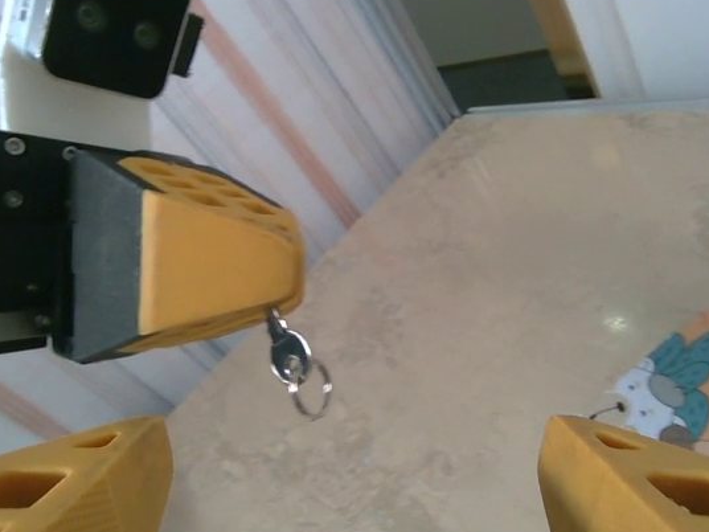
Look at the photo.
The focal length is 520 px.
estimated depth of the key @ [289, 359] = 13.5 cm
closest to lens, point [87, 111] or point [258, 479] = Point [87, 111]
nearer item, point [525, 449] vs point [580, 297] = Point [525, 449]
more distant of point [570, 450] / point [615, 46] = Point [615, 46]
